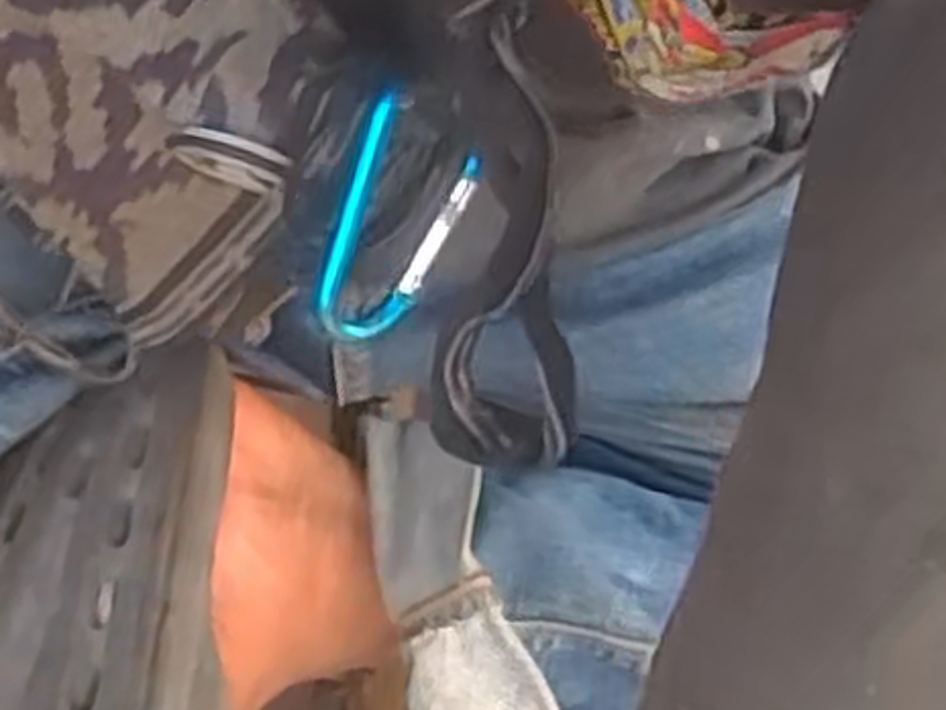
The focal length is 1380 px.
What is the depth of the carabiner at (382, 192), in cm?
37.2
